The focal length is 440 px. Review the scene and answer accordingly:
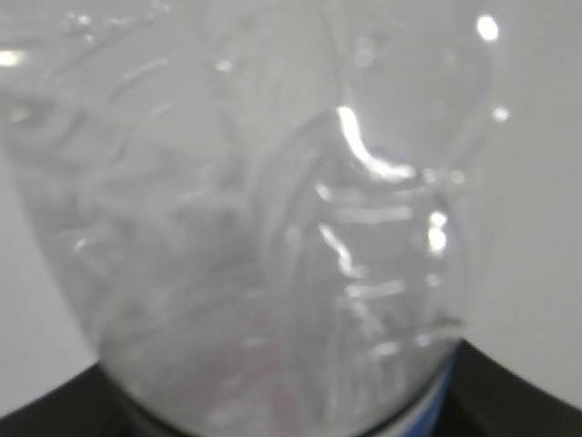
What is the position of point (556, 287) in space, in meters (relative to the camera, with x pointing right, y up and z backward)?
(0.141, -0.046, -0.241)

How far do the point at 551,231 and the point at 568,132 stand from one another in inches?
2.53

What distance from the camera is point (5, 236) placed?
0.23m

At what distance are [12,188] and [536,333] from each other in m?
0.28

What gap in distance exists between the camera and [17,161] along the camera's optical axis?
231 mm

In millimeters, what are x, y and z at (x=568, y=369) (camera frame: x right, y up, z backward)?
(141, -86, -231)

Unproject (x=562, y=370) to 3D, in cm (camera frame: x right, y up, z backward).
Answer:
(13.9, -8.7, -23.2)

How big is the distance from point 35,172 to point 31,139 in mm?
18

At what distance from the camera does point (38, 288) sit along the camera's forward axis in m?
0.24

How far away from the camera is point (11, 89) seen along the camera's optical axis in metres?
0.24

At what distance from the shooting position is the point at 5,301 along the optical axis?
0.761ft

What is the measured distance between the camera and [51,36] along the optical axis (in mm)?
254

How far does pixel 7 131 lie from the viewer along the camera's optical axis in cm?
23.2

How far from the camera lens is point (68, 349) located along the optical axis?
0.868 ft

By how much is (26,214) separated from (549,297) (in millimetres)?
277

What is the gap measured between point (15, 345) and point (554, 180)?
1.031ft

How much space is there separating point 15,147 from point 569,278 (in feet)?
0.98

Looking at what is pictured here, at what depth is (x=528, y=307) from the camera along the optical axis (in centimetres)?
24.4
